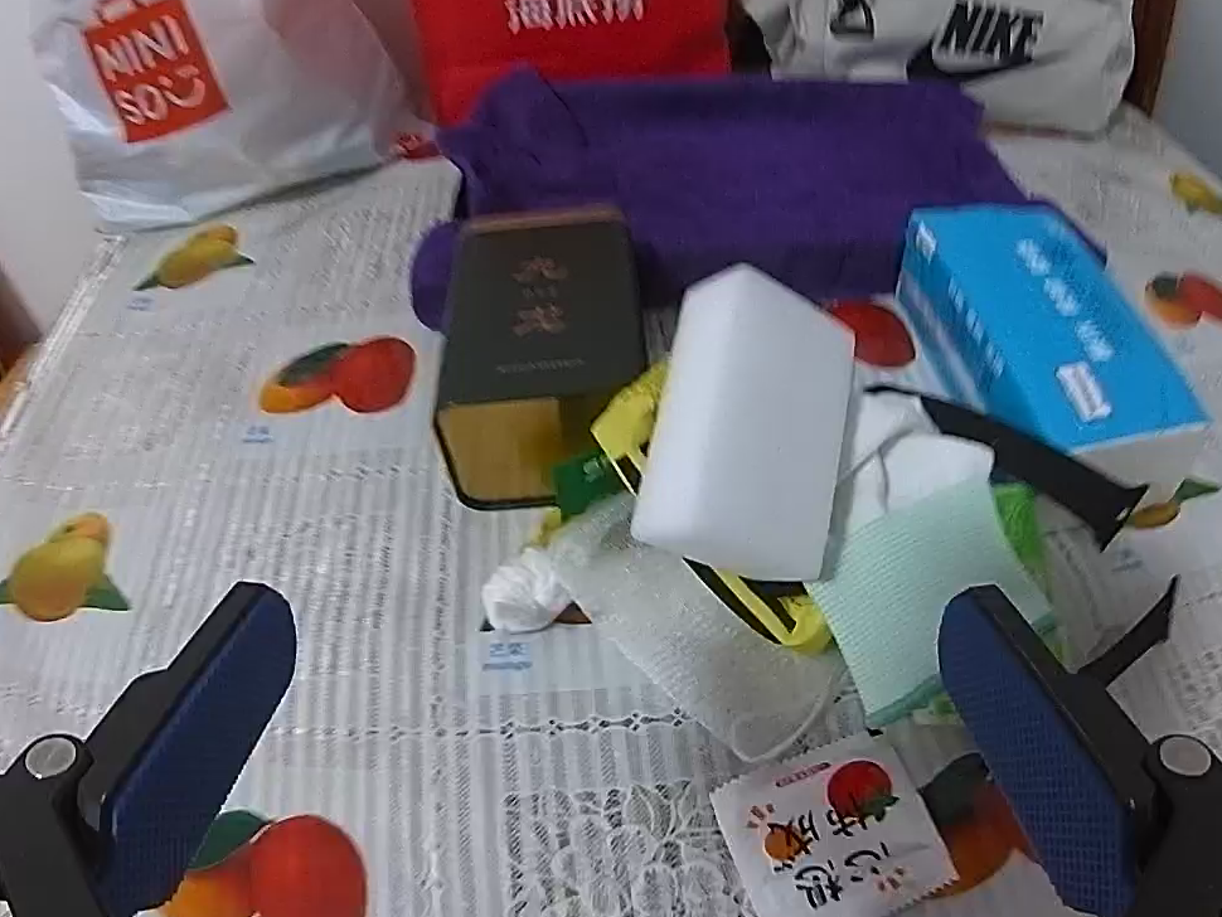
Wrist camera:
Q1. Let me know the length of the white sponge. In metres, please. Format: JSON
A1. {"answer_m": 0.083}

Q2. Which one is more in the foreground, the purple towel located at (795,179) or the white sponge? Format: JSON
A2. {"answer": "white sponge"}

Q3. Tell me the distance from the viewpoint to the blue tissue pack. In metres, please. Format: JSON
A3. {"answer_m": 0.290}

